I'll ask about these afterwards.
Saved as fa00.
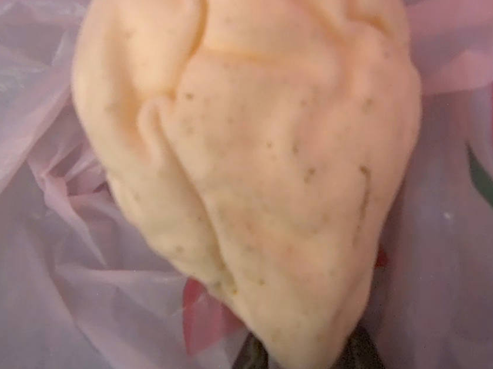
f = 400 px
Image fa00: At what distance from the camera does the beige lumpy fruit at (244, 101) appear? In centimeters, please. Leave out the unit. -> 6.8
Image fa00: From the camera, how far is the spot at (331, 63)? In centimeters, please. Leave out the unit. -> 6.7
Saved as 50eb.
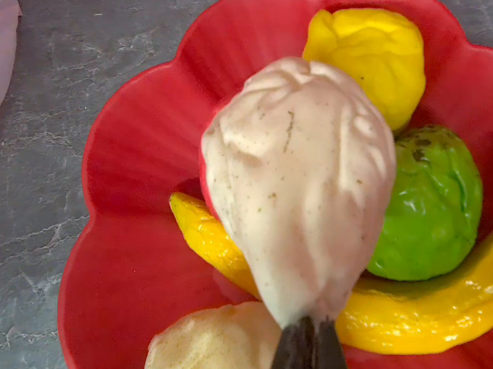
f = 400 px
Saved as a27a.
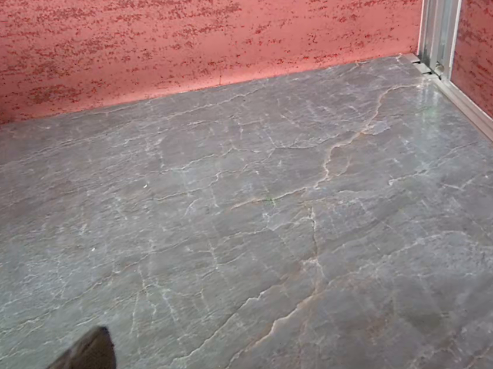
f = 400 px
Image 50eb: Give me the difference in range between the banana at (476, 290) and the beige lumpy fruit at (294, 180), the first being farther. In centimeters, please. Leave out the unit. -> 6.9
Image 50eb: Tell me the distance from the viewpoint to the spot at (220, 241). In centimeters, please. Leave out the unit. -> 21.2
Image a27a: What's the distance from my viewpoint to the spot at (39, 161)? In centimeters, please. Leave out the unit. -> 39.5
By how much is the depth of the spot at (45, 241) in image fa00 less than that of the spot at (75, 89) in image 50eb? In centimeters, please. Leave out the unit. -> 14.9
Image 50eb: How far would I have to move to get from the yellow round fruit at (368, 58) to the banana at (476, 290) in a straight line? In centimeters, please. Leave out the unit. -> 11.0
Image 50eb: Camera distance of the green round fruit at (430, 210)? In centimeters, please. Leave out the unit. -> 16.1
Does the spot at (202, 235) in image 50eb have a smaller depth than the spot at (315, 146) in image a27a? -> yes
